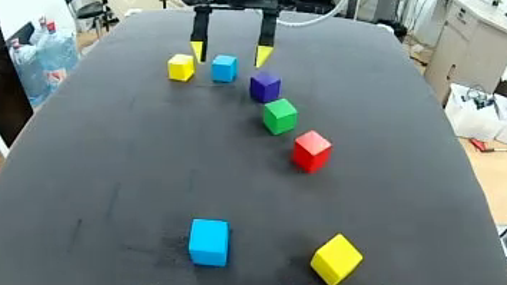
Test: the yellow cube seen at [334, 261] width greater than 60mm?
No.

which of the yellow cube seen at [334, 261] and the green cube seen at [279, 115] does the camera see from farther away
The green cube.

